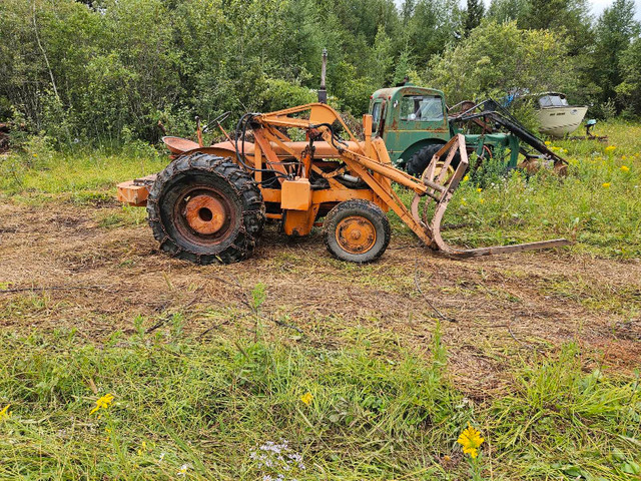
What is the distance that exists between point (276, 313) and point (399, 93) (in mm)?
5574

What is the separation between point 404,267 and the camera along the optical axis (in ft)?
14.5

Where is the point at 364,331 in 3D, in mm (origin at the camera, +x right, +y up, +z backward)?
(303, -630, -3049)

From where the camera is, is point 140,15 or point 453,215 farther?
point 140,15

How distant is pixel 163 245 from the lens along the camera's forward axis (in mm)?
4609

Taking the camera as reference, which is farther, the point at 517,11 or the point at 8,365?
the point at 517,11

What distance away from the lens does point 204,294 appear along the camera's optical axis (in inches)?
144

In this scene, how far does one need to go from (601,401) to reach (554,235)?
348 cm

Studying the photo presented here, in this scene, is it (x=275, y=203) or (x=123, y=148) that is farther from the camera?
(x=123, y=148)

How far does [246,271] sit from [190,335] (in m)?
1.36

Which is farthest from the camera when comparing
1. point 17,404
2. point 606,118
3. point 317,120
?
point 606,118

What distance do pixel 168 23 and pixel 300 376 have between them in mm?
11803

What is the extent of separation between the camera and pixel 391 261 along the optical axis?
182 inches

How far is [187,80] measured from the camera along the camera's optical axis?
483 inches

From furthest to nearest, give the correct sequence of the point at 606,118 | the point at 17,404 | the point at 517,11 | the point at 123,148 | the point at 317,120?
1. the point at 517,11
2. the point at 606,118
3. the point at 123,148
4. the point at 317,120
5. the point at 17,404

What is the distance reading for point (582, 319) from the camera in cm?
334

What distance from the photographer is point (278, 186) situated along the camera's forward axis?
4.89 meters

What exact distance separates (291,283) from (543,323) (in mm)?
2069

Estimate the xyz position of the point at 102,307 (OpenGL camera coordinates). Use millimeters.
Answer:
(-1670, -511, -3361)

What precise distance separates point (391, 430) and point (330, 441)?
1.03 ft

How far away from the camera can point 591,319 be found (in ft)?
11.0

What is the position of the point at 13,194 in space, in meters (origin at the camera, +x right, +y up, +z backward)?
(-5.23, 0.78, -7.47)

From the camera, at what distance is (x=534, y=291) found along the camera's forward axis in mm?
3900
